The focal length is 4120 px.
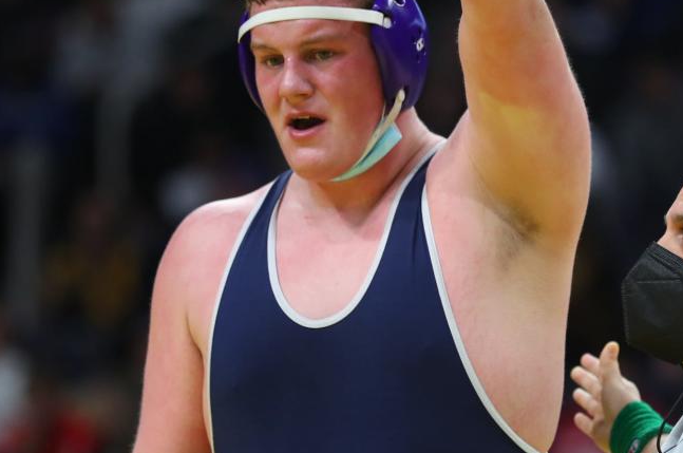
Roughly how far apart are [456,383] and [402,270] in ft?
0.77

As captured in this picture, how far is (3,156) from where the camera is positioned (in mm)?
23949

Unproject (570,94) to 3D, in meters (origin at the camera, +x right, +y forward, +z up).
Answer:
(0.35, 6.37, 0.20)

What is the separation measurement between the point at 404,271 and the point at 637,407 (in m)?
0.89

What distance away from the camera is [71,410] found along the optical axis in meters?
20.2

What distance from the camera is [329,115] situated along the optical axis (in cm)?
667

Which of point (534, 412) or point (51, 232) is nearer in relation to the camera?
point (534, 412)

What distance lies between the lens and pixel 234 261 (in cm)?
693

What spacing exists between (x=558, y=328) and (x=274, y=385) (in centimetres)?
48

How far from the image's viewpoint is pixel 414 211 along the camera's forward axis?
6722 mm

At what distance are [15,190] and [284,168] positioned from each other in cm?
234

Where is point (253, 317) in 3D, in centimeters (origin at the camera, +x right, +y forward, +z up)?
(-14, 669, -15)

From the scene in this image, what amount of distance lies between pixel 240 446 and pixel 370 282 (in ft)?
1.15

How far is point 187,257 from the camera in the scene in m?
7.11

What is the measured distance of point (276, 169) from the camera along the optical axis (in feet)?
72.1

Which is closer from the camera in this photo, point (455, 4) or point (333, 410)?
point (333, 410)

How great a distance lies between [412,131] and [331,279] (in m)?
0.44

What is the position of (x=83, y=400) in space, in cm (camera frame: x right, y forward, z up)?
(-127, 2037, -86)

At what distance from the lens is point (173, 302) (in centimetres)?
708

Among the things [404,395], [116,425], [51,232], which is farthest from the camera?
[51,232]

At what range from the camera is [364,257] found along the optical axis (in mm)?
6685

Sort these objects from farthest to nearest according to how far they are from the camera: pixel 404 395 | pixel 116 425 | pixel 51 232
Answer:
pixel 51 232
pixel 116 425
pixel 404 395

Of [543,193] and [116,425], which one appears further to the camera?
[116,425]
